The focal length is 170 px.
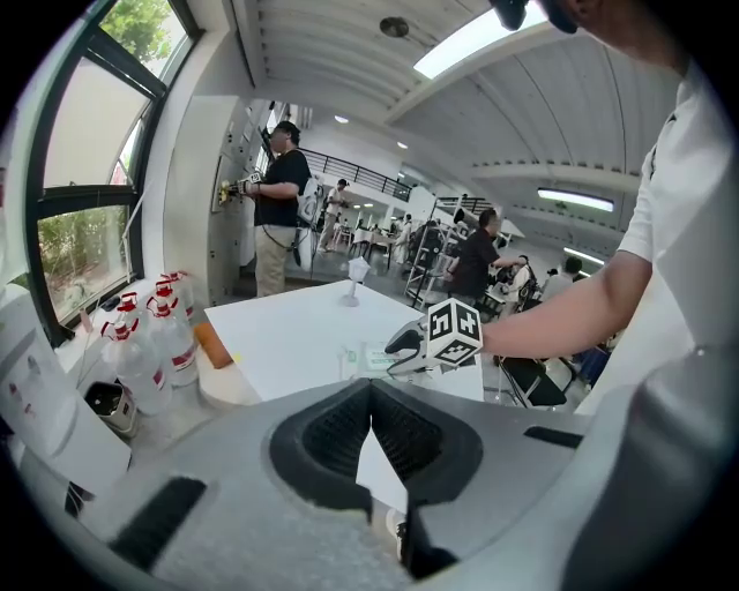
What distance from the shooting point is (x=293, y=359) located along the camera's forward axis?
13.74 inches

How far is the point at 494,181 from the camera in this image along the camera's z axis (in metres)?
2.704

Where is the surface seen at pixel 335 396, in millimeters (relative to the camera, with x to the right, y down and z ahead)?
(-16, 51, 78)

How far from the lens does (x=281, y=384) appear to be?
0.922ft

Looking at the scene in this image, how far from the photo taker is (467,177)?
9.724ft

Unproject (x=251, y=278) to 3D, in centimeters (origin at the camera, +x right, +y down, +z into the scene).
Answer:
(-155.3, -19.7, 204.6)

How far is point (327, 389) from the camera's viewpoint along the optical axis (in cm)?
8.6

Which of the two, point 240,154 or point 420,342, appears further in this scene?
point 240,154

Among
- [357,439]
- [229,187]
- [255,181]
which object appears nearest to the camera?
[357,439]

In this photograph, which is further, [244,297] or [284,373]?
[244,297]

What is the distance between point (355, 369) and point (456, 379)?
29.0 centimetres

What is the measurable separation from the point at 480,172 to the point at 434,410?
13.461 feet

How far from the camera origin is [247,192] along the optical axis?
3.048 ft

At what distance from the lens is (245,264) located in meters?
2.000

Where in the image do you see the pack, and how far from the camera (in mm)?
(365, 360), 362 mm

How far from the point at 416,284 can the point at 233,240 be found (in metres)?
2.935

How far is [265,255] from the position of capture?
3.773ft

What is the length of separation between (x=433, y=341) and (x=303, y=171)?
4.301 feet
